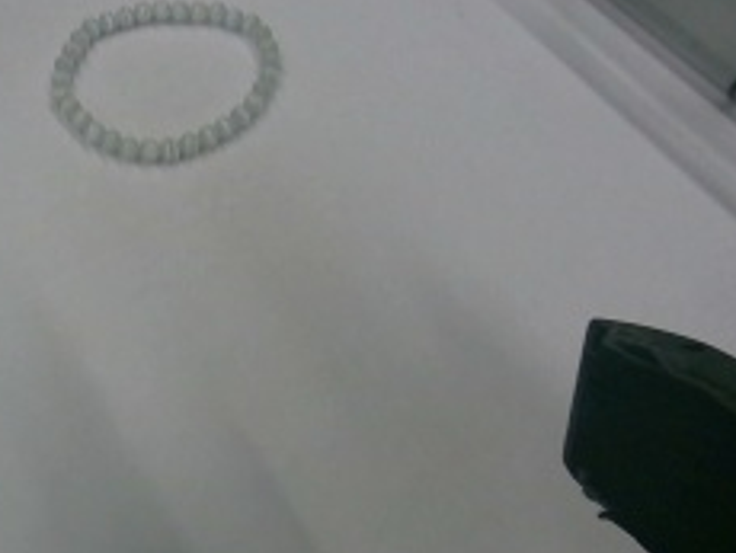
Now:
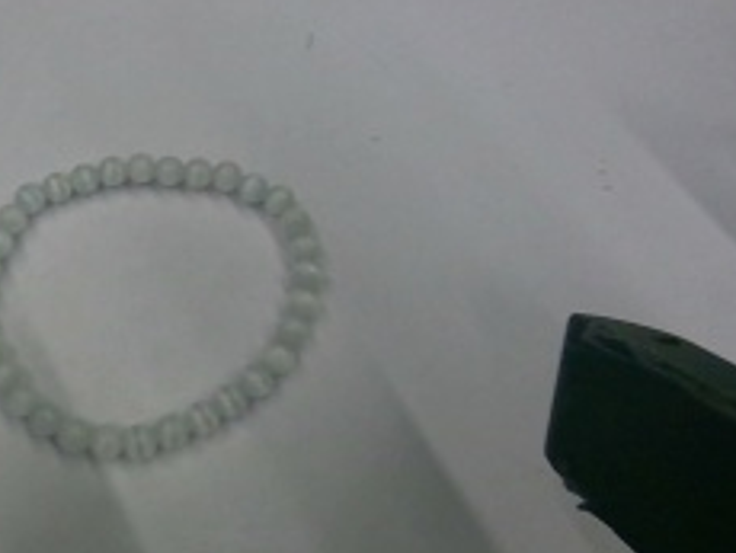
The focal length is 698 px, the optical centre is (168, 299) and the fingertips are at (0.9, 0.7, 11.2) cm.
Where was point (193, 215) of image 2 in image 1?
[195, 36]
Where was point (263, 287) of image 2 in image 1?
[241, 73]
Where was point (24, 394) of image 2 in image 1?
[93, 129]
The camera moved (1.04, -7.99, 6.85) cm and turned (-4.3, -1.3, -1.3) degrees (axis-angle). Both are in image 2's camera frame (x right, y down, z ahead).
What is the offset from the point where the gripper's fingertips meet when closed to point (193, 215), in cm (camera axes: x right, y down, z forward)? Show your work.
Same point in image 1: (195, 36)
Lens distortion: small
With the camera's turn undone = (195, 36) rotated by (4.3, 1.3, 1.3) degrees = (219, -25)
Parallax in y = -25 - 215 = -240 px
Pixels from centre = -25 - 299 = -324 px
Depth = (focal length × move down - pixels from centre × move ahead) / parallax = (698 × (-7.99) - (-324) × 6.85) / (-240) = (-5577.02 - (-2219.4)) / (-240) = -3357.62 / (-240) = 14.0 cm
Right of the camera = (x - centre x) × depth / focal length = (193 - 168) × 14.0 / 698 = 0.5 cm
Down from the camera = (y - centre y) × depth / focal length = (215 - 299) × 14.0 / 698 = -1.7 cm
Offset = (right, down, depth) - fingertips = (0.5, -1.7, 14.0) - (0.9, 0.7, 11.2) = (-0.4, -2.4, 2.8) cm
Between the fingers? no
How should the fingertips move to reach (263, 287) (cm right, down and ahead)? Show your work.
Same point in image 1: (241, 73)
Lens distortion: small
With the camera's turn undone = (241, 73) rotated by (4.3, 1.3, 1.3) degrees = (265, 15)
Parallax in y = 15 - 287 = -272 px
Pixels from centre = 15 - 299 = -284 px
Depth = (focal length × move down - pixels from centre × move ahead) / parallax = (698 × (-7.99) - (-284) × 6.85) / (-272) = (-5577.02 - (-1945.4)) / (-272) = -3631.62 / (-272) = 13.4 cm
Right of the camera = (x - centre x) × depth / focal length = (263 - 168) × 13.4 / 698 = 1.8 cm
Down from the camera = (y - centre y) × depth / focal length = (287 - 299) × 13.4 / 698 = -0.2 cm
Offset = (right, down, depth) - fingertips = (1.8, -0.2, 13.4) - (0.9, 0.7, 11.2) = (0.9, -0.9, 2.2) cm
Between the fingers? no
